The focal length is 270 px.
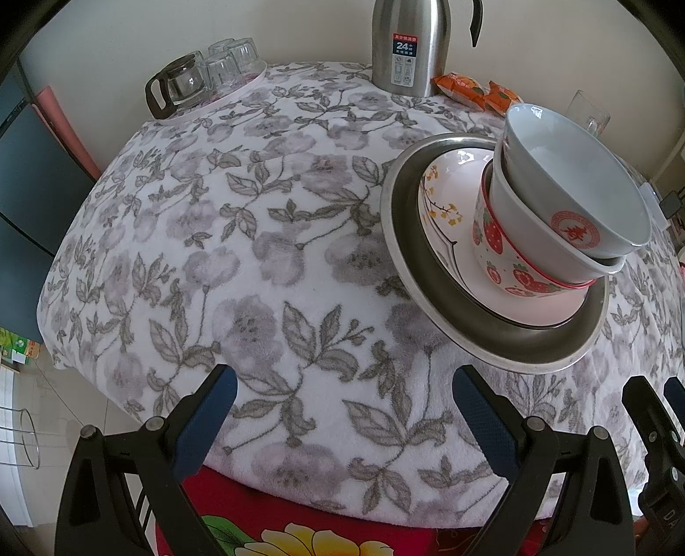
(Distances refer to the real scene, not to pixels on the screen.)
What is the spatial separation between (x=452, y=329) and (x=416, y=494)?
0.461 feet

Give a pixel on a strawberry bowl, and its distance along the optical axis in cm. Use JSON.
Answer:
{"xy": [498, 249], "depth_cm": 15.0}

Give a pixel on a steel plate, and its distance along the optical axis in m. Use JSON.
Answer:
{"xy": [511, 341], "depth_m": 0.151}

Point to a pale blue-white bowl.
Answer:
(576, 197)

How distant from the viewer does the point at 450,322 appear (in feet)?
0.513

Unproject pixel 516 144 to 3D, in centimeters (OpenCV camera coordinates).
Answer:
(8.3, -6.6, 9.8)

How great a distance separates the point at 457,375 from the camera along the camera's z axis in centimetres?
10.4

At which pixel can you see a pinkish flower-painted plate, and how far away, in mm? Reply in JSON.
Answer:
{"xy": [436, 201], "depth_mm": 218}

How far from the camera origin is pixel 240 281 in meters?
0.242

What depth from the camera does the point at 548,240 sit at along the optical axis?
107 mm

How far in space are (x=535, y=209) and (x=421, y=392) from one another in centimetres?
15.7

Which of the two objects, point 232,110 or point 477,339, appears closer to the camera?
point 477,339

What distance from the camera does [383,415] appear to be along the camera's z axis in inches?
7.42

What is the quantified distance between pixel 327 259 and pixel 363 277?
38mm

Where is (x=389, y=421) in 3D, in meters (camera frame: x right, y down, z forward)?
(0.037, 0.111, 0.186)

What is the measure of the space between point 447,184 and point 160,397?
1.111ft

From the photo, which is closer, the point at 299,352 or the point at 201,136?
the point at 299,352

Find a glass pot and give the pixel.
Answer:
[200,74]

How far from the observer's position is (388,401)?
0.193m

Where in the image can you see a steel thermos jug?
(408,39)

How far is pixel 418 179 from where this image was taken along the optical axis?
20.6 cm

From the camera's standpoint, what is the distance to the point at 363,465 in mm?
172

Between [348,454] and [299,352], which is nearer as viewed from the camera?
[348,454]
